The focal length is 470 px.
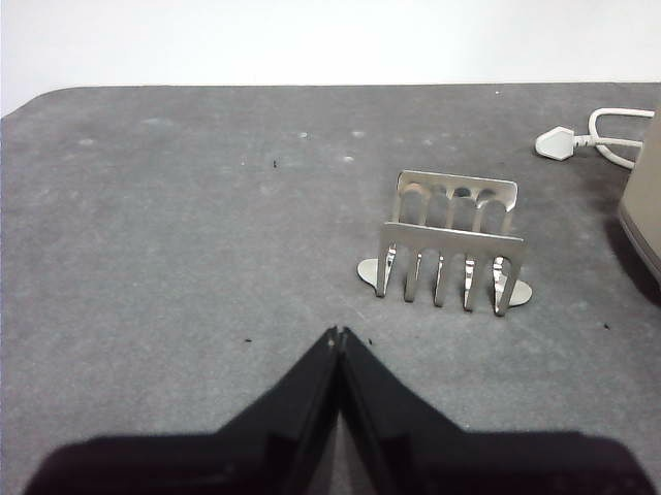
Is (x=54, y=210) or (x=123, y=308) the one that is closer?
(x=123, y=308)

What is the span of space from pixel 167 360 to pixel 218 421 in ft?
0.172

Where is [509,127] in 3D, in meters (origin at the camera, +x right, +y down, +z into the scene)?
(0.205, -0.145, 0.564)

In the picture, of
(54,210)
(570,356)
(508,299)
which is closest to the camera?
(570,356)

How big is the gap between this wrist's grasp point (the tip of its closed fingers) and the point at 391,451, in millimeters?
69

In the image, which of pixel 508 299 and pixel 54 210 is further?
pixel 54 210

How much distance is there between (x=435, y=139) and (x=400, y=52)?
0.781 ft

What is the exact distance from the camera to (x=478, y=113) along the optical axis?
1.966 ft

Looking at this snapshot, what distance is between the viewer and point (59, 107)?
600mm

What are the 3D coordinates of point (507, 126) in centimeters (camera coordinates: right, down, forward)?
(20.4, -14.7, 56.7)

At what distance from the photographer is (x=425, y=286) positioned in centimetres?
32.0

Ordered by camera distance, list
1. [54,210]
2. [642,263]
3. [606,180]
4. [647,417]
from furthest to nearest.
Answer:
[606,180] → [54,210] → [642,263] → [647,417]

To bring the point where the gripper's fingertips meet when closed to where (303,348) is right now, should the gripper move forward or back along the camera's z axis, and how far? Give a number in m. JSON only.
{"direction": "forward", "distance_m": 0.139}

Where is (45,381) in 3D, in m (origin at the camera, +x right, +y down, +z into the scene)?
(-0.155, 0.071, 0.250)

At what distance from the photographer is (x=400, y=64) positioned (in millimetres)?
707

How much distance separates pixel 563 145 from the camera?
1.595 ft

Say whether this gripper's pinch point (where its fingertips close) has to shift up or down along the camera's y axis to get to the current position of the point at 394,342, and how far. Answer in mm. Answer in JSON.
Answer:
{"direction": "down", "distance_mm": 29}

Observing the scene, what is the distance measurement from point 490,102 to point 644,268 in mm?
366

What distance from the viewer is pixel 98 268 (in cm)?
32.9

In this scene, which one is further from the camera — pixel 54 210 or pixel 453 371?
pixel 54 210

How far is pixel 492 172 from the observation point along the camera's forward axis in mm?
463

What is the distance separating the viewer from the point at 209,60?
67.9cm

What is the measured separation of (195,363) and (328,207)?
18.6 centimetres

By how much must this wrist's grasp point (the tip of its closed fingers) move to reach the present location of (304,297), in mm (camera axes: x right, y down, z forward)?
(-22, 5, 174)

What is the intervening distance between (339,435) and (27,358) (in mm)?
179

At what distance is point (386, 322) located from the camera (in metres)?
0.291

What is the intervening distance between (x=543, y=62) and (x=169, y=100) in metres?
0.555
